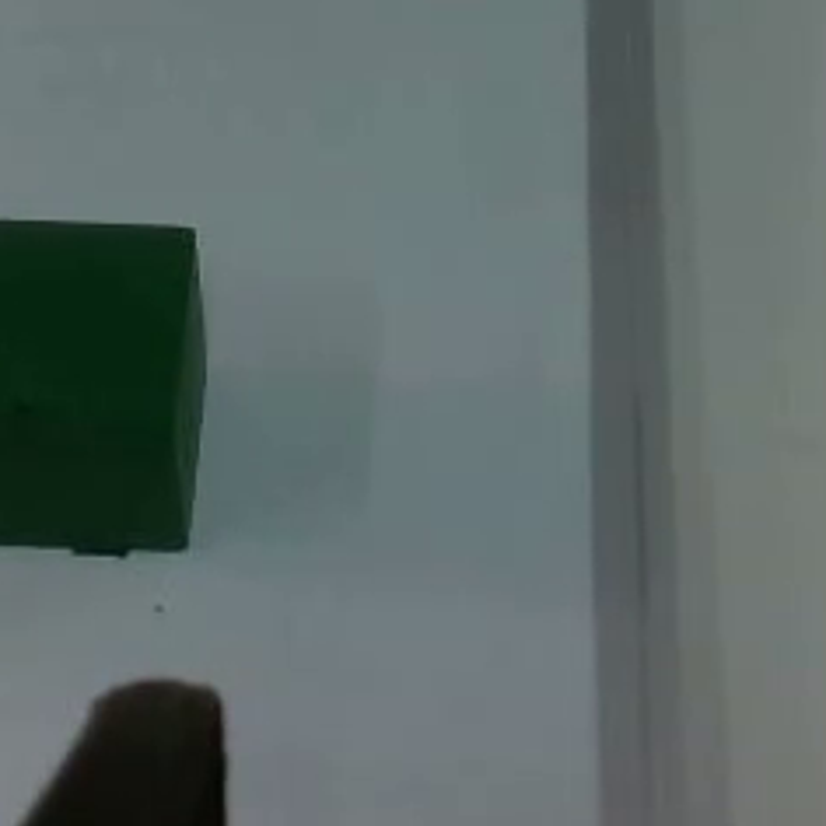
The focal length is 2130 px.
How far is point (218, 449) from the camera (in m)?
0.455
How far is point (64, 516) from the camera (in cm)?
42.7
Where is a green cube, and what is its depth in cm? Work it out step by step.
Pixel: (68, 390)
Opposite edges: (54, 546), (68, 221)
Apparent size = sqrt((68 - 54)**2 + (546 - 221)**2) = 325 px
Actual size ~ 6.6 cm
Depth = focal length * actual size / apparent size = 2130 * 6.6 / 325 = 43.3 cm
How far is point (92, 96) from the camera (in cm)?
52.5
